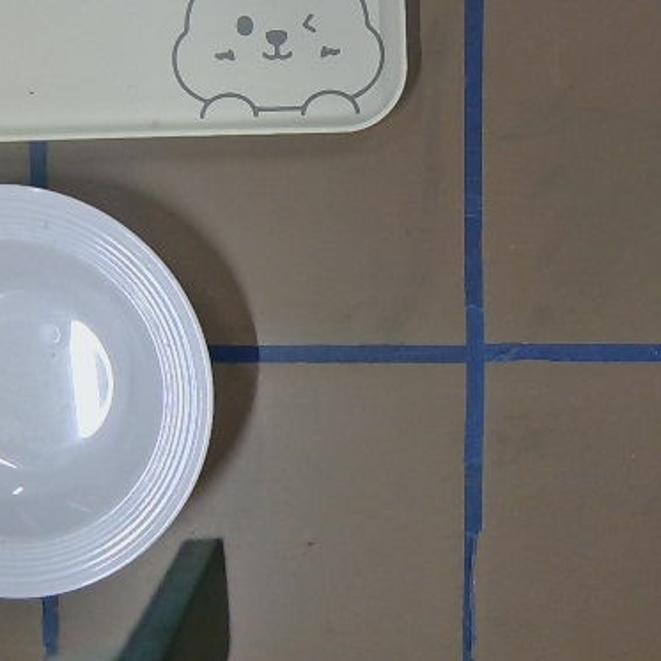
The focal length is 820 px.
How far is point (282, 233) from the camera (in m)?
0.456
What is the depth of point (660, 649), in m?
0.465
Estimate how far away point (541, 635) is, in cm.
46.6
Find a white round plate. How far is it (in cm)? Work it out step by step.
Location: (27, 392)
Edge pixels: (26, 188), (26, 596)
Size in the image = 596 - 188 = 408 px
Real size ≈ 22.2 cm
Depth = focal length × real size / size in the image = 820 × 22.2 / 408 = 44.6 cm
